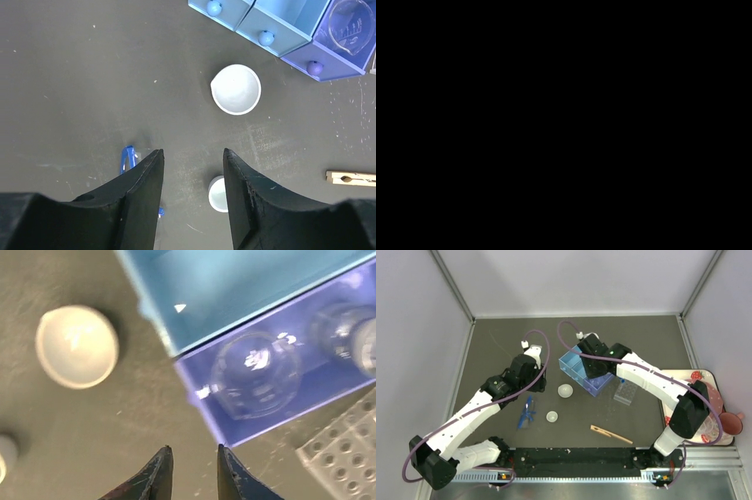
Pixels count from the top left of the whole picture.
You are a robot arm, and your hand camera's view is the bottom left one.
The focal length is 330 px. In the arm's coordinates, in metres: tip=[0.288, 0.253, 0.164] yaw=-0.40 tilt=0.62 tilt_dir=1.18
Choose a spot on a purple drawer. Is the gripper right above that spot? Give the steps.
Purple drawer: at (304, 407)
Going straight down, the gripper lands at: (197, 413)
Gap right in the picture ≈ 0.075 m
Gap up in the picture ≈ 0.002 m
Picture right, in the arm's axes = (cos(yaw), sin(yaw)) = (cos(-0.40), sin(-0.40)) = (0.921, -0.389)
Picture up, in the arm's axes = (-sin(yaw), cos(yaw)) = (0.389, 0.921)
Move = gap right × picture right + gap up × picture up = 0.075 × (0.921, -0.389) + 0.002 × (0.389, 0.921) = (0.070, -0.027) m
Target = tip + move = (0.288, 0.253) + (0.070, -0.027) = (0.358, 0.226) m
Distance to move = √(0.070² + (-0.027)²) = 0.075 m
Lined up (within 0.02 m)? 0.075 ≥ 0.02, so no
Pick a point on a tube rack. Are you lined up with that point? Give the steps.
Tube rack: at (353, 464)
Going straight down, the gripper lands at: (197, 413)
Gap right in the picture ≈ 0.142 m
Gap up in the picture ≈ -0.064 m
Picture right, in the arm's axes = (cos(yaw), sin(yaw)) = (cos(-0.40), sin(-0.40)) = (0.921, -0.389)
Picture up, in the arm's axes = (-sin(yaw), cos(yaw)) = (0.389, 0.921)
Move = gap right × picture right + gap up × picture up = 0.142 × (0.921, -0.389) + (-0.064) × (0.389, 0.921) = (0.106, -0.114) m
Target = tip + move = (0.288, 0.253) + (0.106, -0.114) = (0.394, 0.139) m
Distance to move = √(0.106² + (-0.114)²) = 0.156 m
Lined up (within 0.02 m)? 0.156 ≥ 0.02, so no
